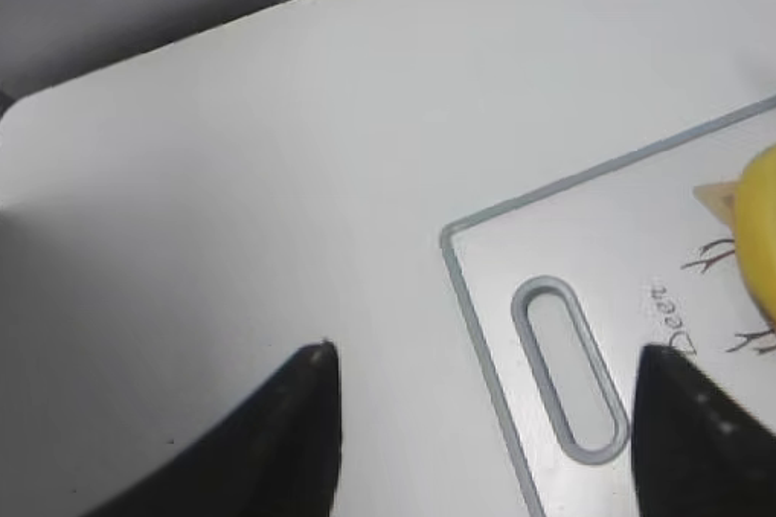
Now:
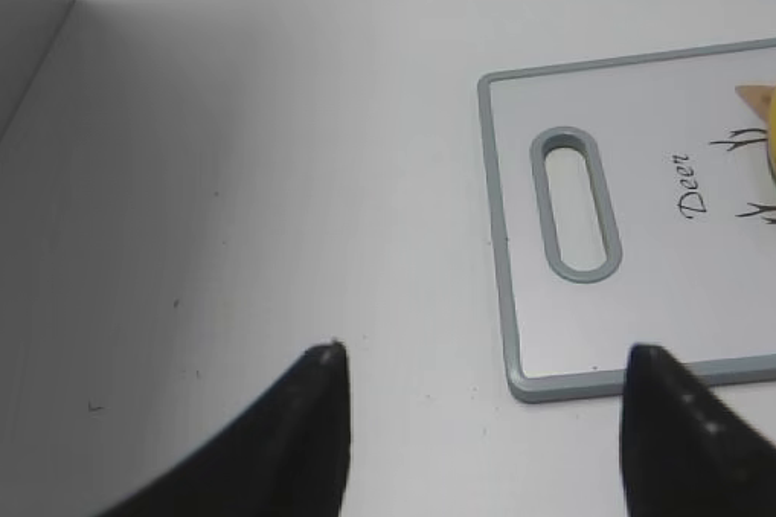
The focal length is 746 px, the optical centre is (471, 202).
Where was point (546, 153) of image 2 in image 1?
[526, 308]
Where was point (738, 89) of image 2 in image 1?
[696, 191]
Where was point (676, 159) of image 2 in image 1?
[654, 294]
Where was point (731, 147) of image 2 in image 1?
[703, 267]
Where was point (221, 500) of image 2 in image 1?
on the gripper
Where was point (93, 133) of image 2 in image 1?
[71, 388]
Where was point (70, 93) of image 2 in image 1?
[31, 343]
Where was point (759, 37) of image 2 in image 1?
[705, 110]
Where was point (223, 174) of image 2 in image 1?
[217, 409]
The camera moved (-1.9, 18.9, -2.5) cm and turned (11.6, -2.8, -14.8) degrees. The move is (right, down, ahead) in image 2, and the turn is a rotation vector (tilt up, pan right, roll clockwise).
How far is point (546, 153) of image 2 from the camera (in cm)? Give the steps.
Same point in image 1: (526, 308)
Lens distortion: small
Corrected for the turn = (526, 308) rotated by (-11.6, 2.8, 14.8) degrees = (516, 484)
Parallax in y = 484 − 153 = 331 px
Pixels from centre = 484 − 202 = 282 px
Depth = (focal length × move down − pixels from centre × move ahead) ÷ parallax = (746 × 18.9 − 282 × (-2.5)) ÷ 331 = (14099.4 − (-705)) ÷ 331 = 14804.4 ÷ 331 = 44.7 cm
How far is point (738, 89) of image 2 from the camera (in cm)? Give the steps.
Same point in image 1: (696, 191)
Lens distortion: small
Corrected for the turn = (696, 191) rotated by (-11.6, 2.8, 14.8) degrees = (718, 409)
Parallax in y = 409 − 89 = 320 px
Pixels from centre = 409 − 202 = 207 px
Depth = (focal length × move down − pixels from centre × move ahead) ÷ parallax = (746 × 18.9 − 207 × (-2.5)) ÷ 320 = (14099.4 − (-517.5)) ÷ 320 = 14616.9 ÷ 320 = 45.7 cm
